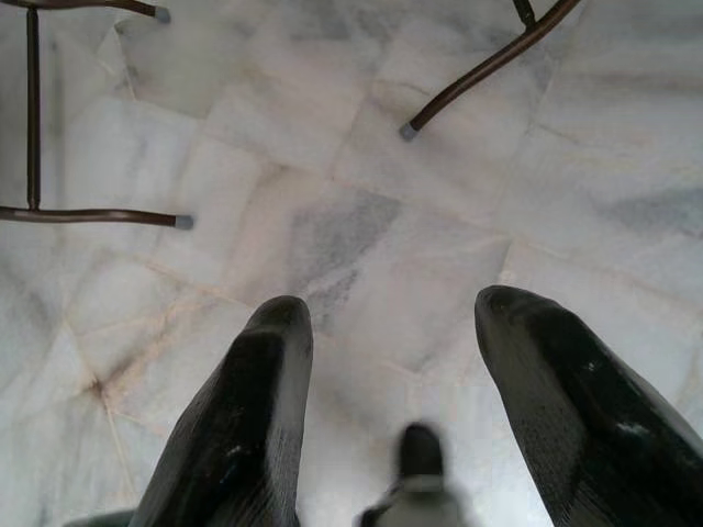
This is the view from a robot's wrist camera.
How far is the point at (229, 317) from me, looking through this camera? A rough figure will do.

76 centimeters

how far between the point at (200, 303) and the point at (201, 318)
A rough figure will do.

3 centimeters

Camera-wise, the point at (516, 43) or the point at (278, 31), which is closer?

the point at (516, 43)

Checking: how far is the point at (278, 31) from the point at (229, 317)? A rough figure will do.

58 centimeters

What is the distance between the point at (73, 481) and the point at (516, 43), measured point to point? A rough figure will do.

97 centimeters

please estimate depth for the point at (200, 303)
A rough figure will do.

77 centimeters

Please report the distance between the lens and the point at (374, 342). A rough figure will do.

70 centimeters

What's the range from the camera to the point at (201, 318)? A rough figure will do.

77 centimeters

